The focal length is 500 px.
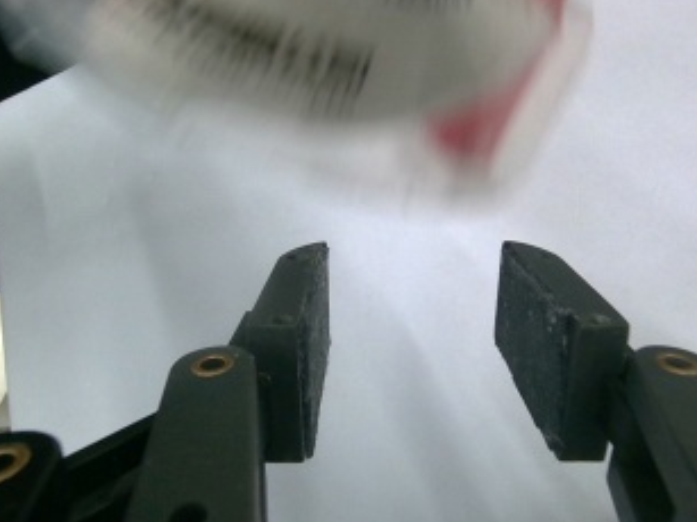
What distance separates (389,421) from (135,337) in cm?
11.4

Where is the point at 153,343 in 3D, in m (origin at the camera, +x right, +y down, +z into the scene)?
(-0.079, 0.034, 0.205)

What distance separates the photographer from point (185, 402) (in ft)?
0.205

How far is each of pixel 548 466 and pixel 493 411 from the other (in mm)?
22

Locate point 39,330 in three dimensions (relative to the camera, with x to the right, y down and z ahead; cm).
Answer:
(-13.7, 3.1, 22.6)

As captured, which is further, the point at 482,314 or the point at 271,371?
the point at 482,314

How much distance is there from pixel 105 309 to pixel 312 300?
167mm

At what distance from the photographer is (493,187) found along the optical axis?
203 mm

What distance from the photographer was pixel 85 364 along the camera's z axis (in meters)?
0.209

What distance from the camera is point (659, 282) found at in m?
0.162

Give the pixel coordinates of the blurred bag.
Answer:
(294,41)

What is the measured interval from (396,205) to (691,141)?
12.1cm

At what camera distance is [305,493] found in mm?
157

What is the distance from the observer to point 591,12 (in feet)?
0.812

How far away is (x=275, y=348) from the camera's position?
74 mm

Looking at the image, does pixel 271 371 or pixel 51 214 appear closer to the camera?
pixel 271 371

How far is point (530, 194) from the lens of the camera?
0.196 m

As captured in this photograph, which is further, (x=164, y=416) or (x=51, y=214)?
(x=51, y=214)
